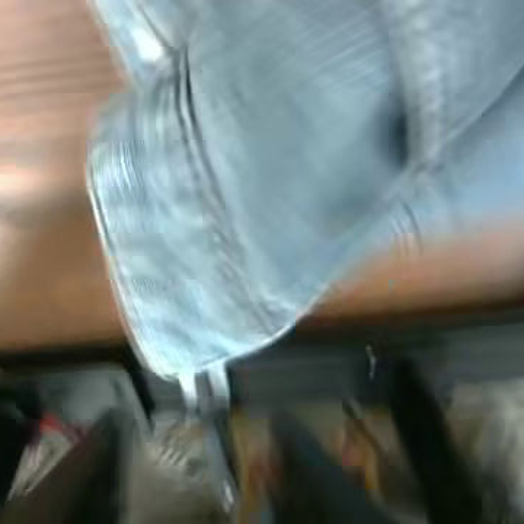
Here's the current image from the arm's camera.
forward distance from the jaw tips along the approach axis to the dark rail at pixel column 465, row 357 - 13.8 cm
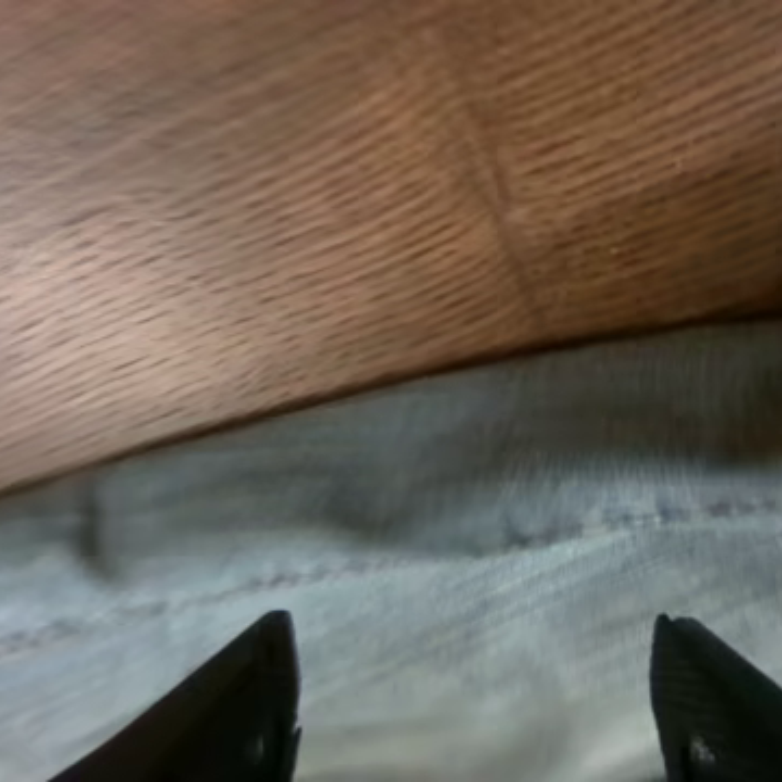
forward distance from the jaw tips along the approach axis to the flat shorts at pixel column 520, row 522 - 4.1 cm
